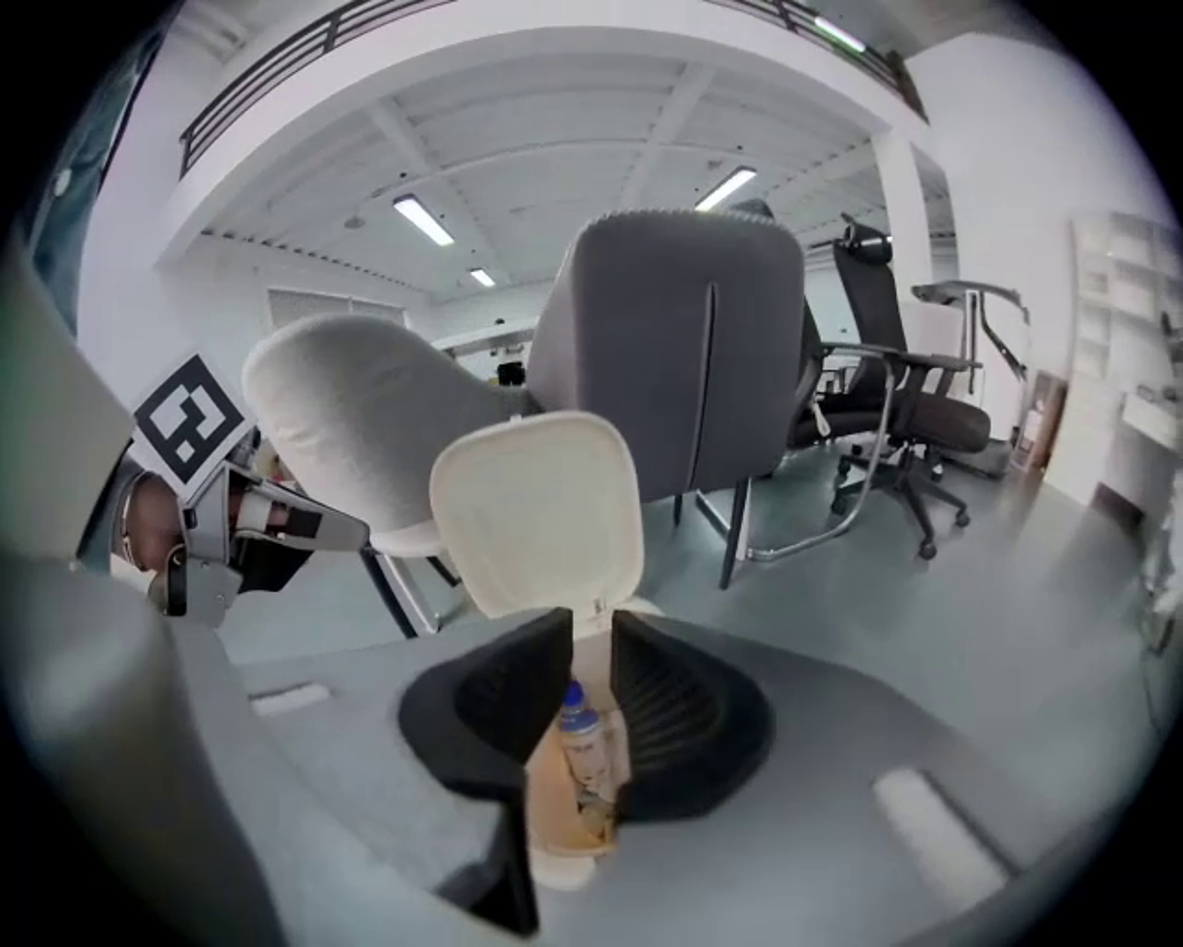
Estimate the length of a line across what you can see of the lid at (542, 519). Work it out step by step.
Actual size ~ 18.3 cm
Edge pixels: (445, 538), (637, 502)
Size in the image = sqrt((637 - 445)**2 + (538 - 502)**2) = 195 px
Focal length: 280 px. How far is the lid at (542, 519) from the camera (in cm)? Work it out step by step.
Distance = focal length * actual size / size in the image = 280 * 18.3 / 195 = 26.3 cm
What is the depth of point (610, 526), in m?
0.280
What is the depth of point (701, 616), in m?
0.676
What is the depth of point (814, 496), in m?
1.027
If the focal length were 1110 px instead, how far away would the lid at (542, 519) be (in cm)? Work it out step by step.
Distance = focal length * actual size / size in the image = 1110 * 18.3 / 195 = 104.2 cm
